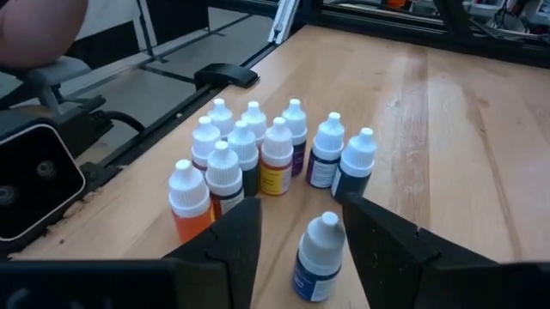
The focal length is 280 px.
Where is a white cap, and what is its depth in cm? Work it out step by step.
Pixel: (190, 194)
Endpoints: (169, 188), (208, 188)
Size in the image = 208 − 169 = 39 px
Physical size ≈ 1.6 cm
Distance from the camera = focal length × physical size ÷ size in the image = 280 × 1.6 ÷ 39 = 11.5 cm
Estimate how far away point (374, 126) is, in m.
0.23
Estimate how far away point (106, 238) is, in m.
0.14
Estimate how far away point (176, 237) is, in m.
0.14
